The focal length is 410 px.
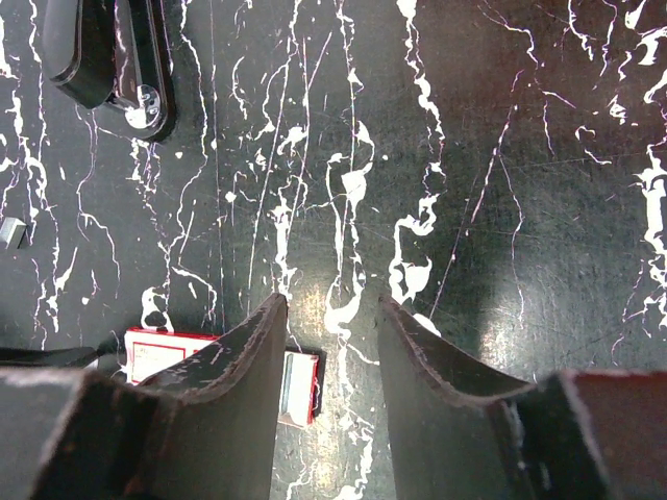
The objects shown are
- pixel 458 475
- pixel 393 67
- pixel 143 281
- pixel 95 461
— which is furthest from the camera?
pixel 143 281

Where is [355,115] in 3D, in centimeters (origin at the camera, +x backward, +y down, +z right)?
(-23.3, -8.0, 1.0)

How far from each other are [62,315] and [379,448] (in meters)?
0.244

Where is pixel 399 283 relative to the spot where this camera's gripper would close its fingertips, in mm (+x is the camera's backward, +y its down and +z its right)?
(-75, -3, 36)

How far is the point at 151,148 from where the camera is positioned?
0.274 metres

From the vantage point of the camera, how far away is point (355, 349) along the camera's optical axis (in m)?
0.231

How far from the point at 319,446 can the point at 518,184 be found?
0.182 meters

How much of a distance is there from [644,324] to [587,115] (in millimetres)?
104

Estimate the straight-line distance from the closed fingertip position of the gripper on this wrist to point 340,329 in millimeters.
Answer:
87

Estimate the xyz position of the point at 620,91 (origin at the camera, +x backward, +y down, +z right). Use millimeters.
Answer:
(-195, -79, 137)

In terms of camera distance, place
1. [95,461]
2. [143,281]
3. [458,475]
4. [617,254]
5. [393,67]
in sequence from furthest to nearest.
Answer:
[143,281] > [393,67] > [617,254] > [458,475] > [95,461]

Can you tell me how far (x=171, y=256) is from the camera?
10.54 inches

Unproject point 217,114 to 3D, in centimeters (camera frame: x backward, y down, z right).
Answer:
(-26.0, -9.0, -7.7)

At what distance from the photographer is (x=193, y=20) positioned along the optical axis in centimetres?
26.6

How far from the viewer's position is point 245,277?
25.2cm

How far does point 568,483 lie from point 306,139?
228 mm

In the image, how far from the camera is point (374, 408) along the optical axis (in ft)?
0.744

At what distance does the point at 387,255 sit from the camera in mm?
226

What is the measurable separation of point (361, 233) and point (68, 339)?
23.0 cm

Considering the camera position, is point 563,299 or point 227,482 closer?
point 227,482

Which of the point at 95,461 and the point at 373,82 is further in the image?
the point at 373,82

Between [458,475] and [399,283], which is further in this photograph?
[399,283]

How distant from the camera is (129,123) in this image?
0.906 feet

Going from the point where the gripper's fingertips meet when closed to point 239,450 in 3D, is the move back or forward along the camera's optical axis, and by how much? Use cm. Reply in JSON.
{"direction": "back", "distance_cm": 7.5}

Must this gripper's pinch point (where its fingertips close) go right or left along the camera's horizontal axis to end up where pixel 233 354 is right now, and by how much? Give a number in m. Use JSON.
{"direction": "left", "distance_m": 0.021}

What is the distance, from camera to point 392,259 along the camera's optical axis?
225mm

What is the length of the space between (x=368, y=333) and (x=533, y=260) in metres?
0.094
